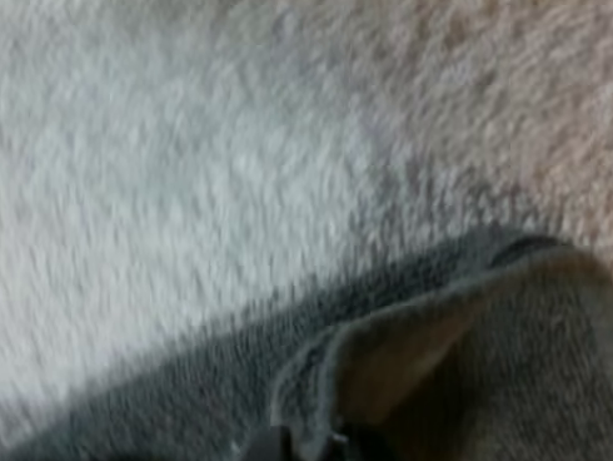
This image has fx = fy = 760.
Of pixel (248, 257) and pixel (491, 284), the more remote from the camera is pixel (248, 257).
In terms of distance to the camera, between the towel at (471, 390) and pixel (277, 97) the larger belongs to pixel (277, 97).
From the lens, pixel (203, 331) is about 16.1 centimetres away.
